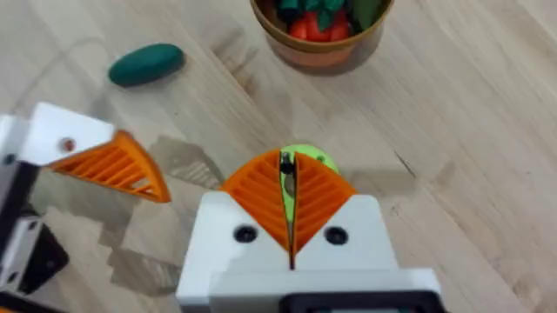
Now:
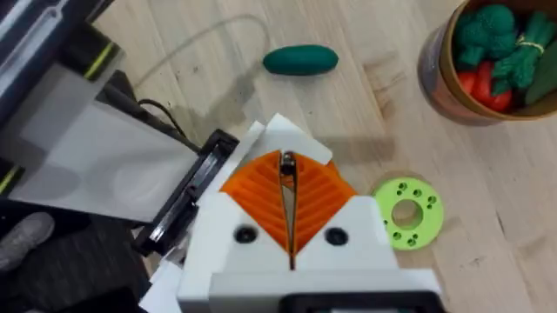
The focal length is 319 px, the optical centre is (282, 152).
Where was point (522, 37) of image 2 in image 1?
out of view
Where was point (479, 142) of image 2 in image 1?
[352, 87]
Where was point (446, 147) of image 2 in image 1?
[321, 103]
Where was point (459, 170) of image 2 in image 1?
[343, 122]
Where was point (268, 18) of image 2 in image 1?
[106, 36]
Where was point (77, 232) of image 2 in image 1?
out of view
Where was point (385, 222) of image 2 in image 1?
hidden
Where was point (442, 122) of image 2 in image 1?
[308, 80]
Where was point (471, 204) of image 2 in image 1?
[367, 152]
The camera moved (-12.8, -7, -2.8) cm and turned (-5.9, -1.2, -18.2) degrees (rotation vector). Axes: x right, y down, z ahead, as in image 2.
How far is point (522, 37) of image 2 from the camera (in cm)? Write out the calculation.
Match in image 1: out of view, so can't triangulate
Estimated depth ≈ 32.1 cm
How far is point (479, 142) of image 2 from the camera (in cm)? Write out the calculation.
Match in image 1: (352, 87)
Lens distortion: small
Corrected for the turn = (352, 87) rotated by (5.9, 1.2, 18.2) degrees = (383, 79)
Parallax in x = 383 - 479 = -96 px
Pixels from centre = 383 - 282 = 101 px
Depth = (focal length * move right - pixels from centre * move ahead) / parallax = (319 * (-12.8) - 101 * (-2.8)) / (-96) = (-4083.2 - (-282.8)) / (-96) = -3800.4 / (-96) = 39.6 cm
